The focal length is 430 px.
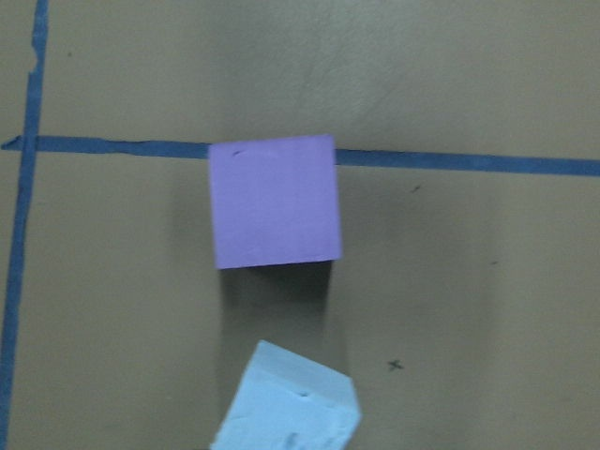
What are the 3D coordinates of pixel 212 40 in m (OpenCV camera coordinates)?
(-0.056, -0.115, 0.271)

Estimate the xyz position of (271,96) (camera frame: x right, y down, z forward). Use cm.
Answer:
(-1.9, -7.9, 26.9)

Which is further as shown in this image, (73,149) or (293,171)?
(73,149)

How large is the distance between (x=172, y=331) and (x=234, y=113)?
0.139m

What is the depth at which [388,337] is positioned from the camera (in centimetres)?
26.2

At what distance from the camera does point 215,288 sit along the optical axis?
0.264 m

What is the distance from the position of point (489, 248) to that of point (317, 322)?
114 millimetres

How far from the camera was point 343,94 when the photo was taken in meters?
0.269

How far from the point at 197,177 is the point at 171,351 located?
107 mm

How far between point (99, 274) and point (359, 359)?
167mm

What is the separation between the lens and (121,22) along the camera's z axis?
0.895ft

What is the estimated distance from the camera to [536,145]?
26.6 cm

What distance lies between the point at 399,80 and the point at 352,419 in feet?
0.642

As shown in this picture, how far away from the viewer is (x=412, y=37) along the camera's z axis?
270 mm

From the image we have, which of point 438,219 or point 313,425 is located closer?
point 313,425

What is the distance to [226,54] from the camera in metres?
0.271

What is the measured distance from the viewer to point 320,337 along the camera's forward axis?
0.860ft

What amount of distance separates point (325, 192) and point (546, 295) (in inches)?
6.25

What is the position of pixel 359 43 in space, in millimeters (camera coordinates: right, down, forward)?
(36, -112, 270)

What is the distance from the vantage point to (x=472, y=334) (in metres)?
0.261

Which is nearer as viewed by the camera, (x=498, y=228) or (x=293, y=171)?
(x=293, y=171)
